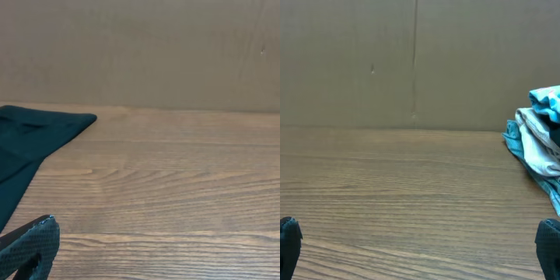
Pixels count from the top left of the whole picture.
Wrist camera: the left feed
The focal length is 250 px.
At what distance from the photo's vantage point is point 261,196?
341 mm

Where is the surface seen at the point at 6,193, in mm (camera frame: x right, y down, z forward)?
(-169, 70, 355)

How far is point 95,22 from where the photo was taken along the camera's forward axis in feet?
1.721

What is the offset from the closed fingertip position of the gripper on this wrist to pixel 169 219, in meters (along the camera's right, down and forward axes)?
(0.022, 0.065, 0.219)

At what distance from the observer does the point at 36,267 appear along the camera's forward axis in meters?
0.090

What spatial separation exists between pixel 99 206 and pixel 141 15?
38.0cm

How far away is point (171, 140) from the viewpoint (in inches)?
18.90

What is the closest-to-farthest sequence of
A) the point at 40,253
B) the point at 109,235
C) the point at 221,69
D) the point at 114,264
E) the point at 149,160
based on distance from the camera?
the point at 40,253, the point at 114,264, the point at 109,235, the point at 149,160, the point at 221,69

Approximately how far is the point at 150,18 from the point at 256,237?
1.452 feet

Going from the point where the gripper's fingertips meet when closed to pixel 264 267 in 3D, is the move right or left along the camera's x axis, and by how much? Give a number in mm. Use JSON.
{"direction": "right", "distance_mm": 118}

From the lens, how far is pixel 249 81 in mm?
567

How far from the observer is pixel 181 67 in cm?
56.0

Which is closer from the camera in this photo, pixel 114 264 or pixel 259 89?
pixel 114 264

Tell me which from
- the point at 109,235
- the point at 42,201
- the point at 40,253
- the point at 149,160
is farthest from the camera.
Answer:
the point at 149,160

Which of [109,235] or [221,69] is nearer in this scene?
[109,235]

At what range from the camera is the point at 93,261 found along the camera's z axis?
269 mm

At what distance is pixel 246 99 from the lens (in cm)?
59.2

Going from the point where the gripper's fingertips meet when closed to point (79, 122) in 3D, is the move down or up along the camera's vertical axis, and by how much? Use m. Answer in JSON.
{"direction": "up", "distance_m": 0.068}

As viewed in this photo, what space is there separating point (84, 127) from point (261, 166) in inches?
13.22

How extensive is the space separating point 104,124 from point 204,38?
27.8 centimetres

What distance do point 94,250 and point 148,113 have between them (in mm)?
360

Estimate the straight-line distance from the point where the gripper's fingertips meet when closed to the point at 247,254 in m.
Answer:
0.221

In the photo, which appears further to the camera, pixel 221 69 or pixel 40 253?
pixel 221 69

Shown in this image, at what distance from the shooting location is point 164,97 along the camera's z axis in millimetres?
603

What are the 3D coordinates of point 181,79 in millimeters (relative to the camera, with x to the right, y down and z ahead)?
(97, -139, 576)

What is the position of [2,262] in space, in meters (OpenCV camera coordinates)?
(-0.036, 0.033, 0.074)

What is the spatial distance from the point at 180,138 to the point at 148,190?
6.40 inches
